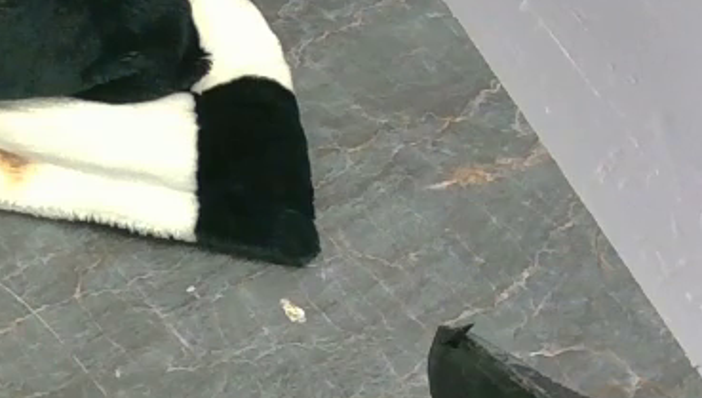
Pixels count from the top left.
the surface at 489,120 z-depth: 0.386 metres
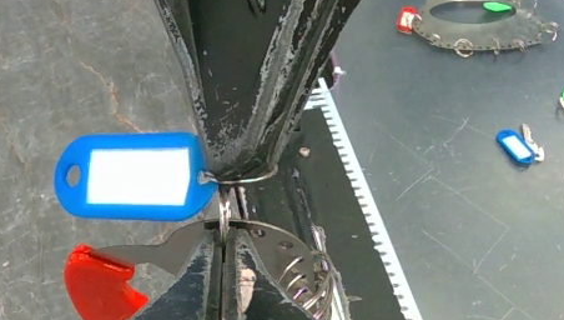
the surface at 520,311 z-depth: 0.476 metres
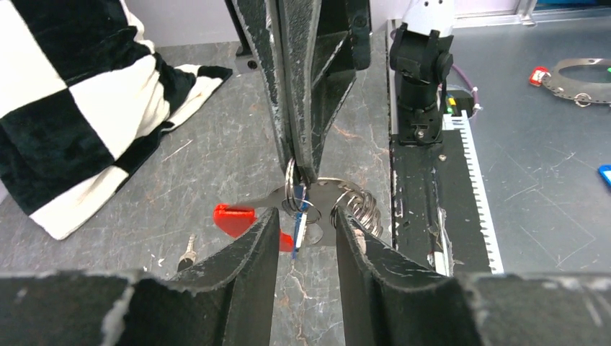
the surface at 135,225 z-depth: 0.497 metres
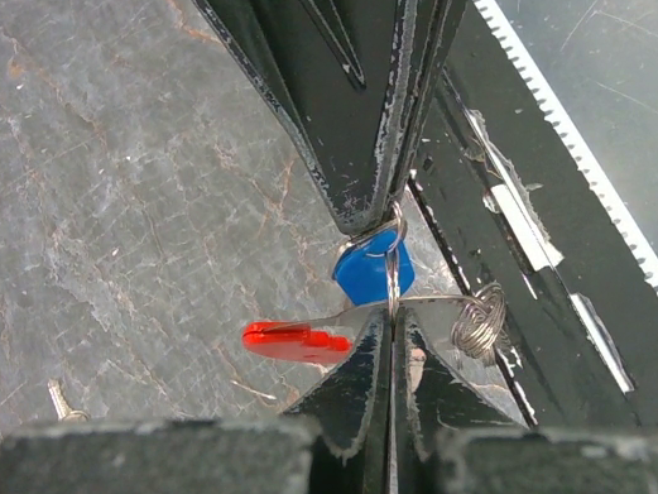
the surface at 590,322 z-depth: 0.344 metres
